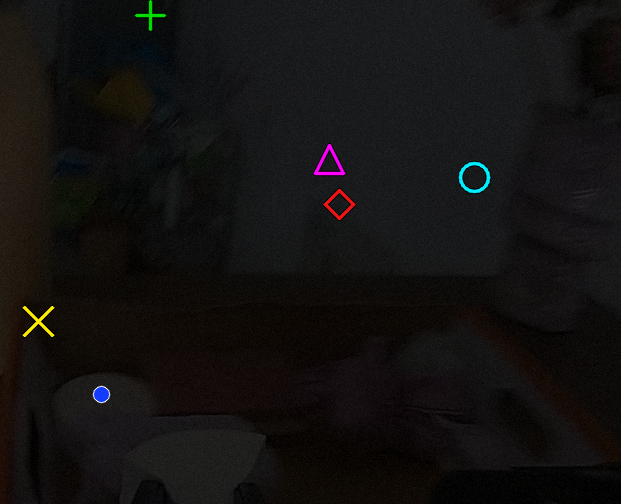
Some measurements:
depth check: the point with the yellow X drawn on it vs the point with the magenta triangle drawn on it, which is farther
The point with the magenta triangle drawn on it.
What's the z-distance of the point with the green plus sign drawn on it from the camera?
2.806 meters.
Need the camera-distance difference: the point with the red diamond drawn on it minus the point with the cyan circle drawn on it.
0.437 meters.
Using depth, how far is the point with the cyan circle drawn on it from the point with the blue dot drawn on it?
0.901 meters.
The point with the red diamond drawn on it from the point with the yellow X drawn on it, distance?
1.213 meters.
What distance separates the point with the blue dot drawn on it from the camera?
0.338 meters.
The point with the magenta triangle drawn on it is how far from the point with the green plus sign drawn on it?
1.735 meters.
